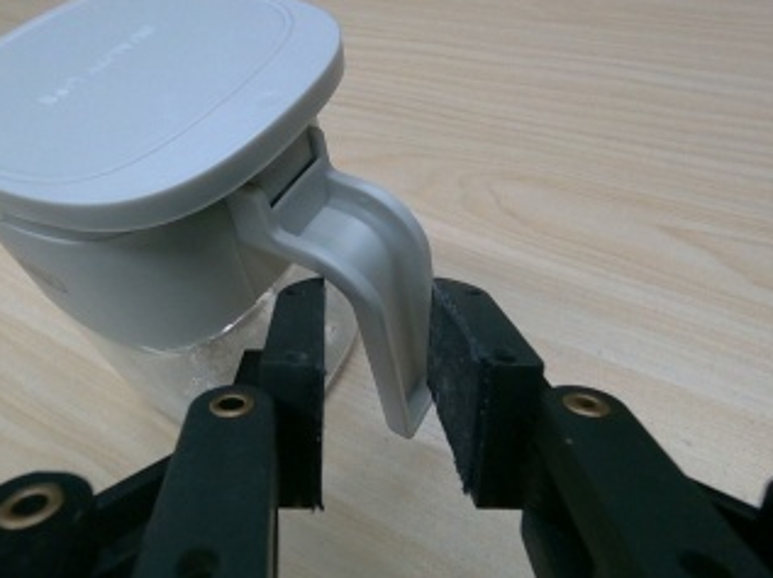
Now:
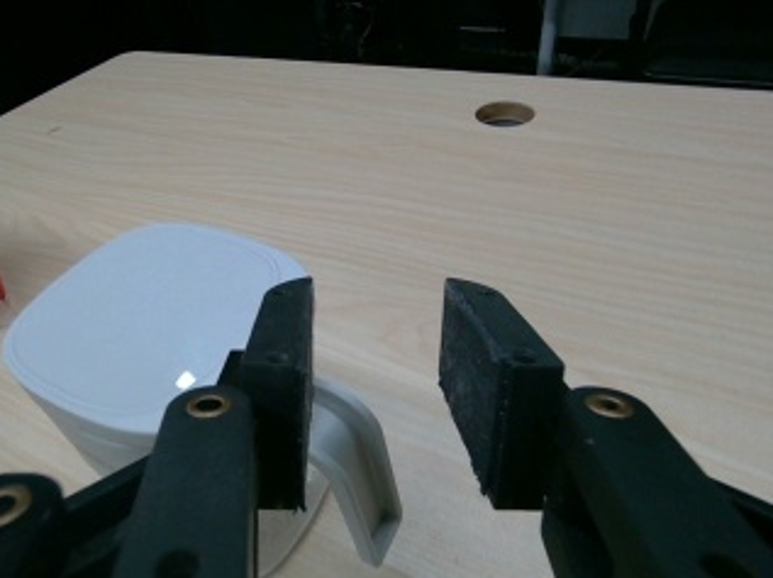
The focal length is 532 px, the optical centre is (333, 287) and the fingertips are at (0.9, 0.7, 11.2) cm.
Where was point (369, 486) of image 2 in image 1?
[405, 338]
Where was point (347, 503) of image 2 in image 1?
[379, 355]
